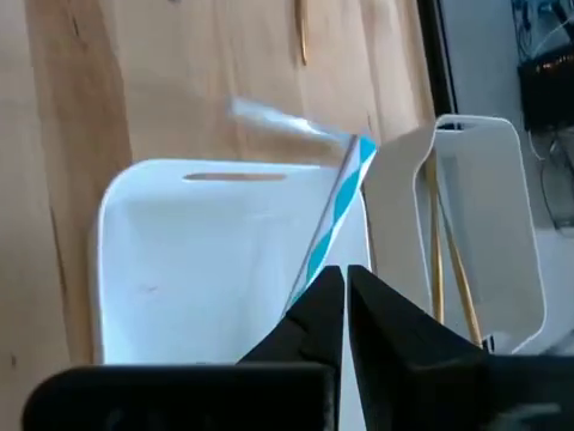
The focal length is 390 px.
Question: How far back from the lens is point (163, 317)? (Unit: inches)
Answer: 9.2

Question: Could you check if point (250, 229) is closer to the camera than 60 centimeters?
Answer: yes

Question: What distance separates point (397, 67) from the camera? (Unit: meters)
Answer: 0.387

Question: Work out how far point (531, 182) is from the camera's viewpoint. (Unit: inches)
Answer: 96.0

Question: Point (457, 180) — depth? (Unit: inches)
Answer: 15.6

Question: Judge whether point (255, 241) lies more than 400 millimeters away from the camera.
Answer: no

